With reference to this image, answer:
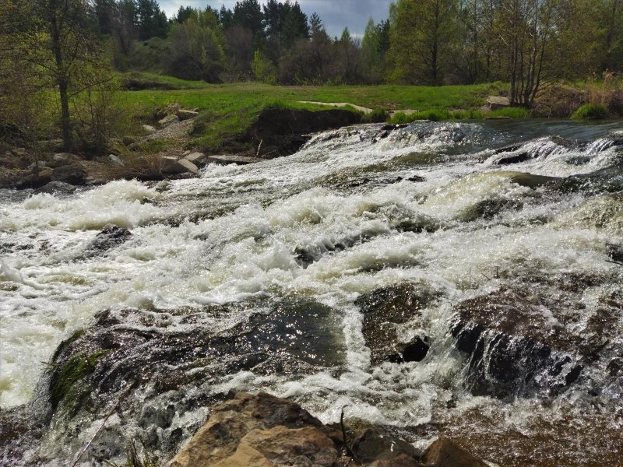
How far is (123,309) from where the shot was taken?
546cm

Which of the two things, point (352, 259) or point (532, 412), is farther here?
point (352, 259)

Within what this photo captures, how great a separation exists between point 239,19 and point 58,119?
64925 millimetres

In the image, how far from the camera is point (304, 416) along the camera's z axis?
292 cm

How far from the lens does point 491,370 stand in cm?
383

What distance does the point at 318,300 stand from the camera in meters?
5.59

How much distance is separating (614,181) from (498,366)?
595 cm

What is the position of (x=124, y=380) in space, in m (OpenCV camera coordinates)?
(-1.69, 1.33, 4.11)

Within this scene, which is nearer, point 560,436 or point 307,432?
point 307,432

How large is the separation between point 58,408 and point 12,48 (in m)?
14.7

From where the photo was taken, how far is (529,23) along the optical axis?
62.5 ft

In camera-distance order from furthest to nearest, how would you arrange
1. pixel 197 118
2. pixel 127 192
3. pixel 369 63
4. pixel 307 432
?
pixel 369 63, pixel 197 118, pixel 127 192, pixel 307 432

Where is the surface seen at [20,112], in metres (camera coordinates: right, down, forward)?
(-9.09, -3.78, 14.19)

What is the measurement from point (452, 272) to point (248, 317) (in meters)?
2.59

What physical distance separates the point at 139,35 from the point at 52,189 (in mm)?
66364

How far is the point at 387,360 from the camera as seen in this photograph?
4324mm

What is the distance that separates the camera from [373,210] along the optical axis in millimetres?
8477

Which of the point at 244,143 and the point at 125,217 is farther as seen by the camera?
the point at 244,143

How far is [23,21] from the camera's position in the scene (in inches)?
595

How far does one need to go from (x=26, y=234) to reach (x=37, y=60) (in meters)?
8.75

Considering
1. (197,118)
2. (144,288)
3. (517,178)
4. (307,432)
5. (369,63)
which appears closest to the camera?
(307,432)

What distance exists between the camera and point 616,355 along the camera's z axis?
3756mm

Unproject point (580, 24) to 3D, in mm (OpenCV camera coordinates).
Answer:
(11736, -9121, 19812)
